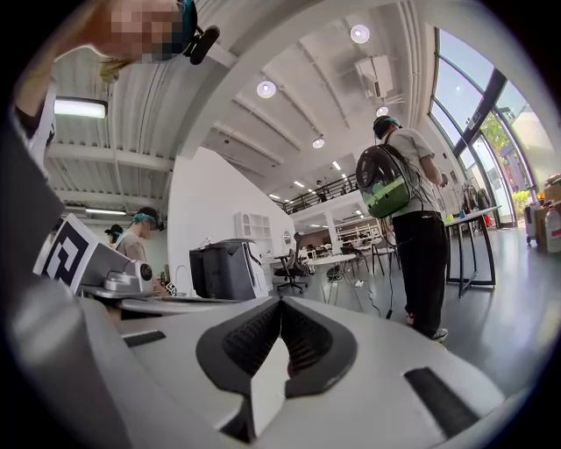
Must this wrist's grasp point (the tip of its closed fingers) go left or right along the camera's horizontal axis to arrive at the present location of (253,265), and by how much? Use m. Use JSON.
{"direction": "left", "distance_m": 0.344}

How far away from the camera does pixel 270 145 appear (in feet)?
19.88

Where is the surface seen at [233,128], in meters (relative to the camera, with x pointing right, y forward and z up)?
(-2.031, 4.688, 4.218)

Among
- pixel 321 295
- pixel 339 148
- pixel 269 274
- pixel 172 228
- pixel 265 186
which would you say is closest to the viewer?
pixel 172 228

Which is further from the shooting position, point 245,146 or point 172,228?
point 245,146

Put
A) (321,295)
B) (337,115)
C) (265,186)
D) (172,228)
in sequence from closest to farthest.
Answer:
1. (172,228)
2. (321,295)
3. (337,115)
4. (265,186)

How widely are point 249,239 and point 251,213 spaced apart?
1.70 m

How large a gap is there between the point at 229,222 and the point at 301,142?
19.506 ft

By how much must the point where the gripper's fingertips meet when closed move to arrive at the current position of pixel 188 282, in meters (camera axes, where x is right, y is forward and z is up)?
(-1.096, 1.221, -0.605)

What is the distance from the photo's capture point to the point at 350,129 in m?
5.21

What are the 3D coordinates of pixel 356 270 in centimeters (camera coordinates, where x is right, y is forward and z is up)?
(186.0, 295.9, -106.7)

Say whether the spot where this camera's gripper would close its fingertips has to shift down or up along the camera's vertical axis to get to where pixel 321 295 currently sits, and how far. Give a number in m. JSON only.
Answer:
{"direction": "down", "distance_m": 1.067}

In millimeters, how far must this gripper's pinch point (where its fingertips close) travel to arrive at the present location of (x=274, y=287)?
3145

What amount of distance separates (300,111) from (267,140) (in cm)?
202.8

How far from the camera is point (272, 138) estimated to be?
18.494 ft

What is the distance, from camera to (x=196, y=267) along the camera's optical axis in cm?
157.8

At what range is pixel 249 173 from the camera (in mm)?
7380

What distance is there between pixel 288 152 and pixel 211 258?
23.170 ft

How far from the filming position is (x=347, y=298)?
64.06 inches

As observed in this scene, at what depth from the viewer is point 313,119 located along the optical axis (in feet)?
15.28

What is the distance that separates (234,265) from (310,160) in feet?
22.55

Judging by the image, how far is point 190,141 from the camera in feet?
4.41

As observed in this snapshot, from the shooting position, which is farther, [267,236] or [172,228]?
[267,236]

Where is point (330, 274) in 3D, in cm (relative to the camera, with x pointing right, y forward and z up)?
(118.5, 303.3, -113.3)

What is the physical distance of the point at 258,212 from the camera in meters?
3.74

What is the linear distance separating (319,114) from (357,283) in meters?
6.35

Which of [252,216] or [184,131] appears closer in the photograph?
[184,131]
